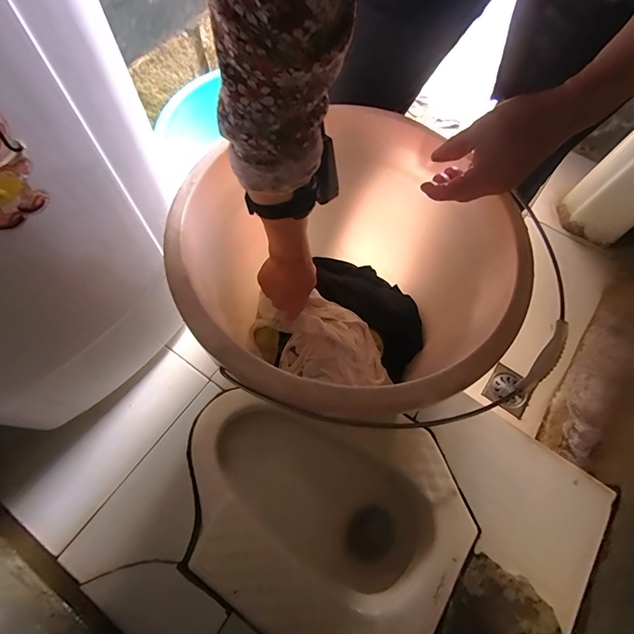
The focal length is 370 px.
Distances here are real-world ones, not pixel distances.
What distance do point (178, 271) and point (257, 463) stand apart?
409 mm

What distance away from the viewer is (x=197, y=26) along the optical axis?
892 millimetres

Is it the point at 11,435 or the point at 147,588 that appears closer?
the point at 147,588

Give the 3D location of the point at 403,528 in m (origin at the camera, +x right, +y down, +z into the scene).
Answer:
(0.138, 0.337, 0.593)

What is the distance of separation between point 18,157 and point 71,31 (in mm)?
103

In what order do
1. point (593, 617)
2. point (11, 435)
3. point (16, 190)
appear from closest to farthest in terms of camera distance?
point (16, 190) < point (593, 617) < point (11, 435)

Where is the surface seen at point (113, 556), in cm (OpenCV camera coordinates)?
(-29.9, 35.2, 54.6)

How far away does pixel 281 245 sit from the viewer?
439mm

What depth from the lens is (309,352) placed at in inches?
22.61

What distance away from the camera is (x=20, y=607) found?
1.532ft

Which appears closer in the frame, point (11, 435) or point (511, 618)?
point (511, 618)

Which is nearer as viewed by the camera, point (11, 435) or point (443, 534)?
point (443, 534)

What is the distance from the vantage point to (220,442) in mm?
624

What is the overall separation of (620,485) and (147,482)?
0.772m

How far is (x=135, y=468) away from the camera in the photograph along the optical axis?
1.963ft

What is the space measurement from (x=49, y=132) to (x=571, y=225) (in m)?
1.139

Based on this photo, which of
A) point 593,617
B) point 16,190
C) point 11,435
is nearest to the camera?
point 16,190

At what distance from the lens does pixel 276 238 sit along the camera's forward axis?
1.417 ft

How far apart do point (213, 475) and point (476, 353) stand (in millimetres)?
473

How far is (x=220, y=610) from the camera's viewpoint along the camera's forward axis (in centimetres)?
52.7

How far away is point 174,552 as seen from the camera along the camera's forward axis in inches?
21.98

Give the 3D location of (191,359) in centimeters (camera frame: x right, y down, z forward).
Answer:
(-22.7, 7.6, 67.1)

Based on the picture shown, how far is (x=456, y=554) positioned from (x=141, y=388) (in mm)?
572
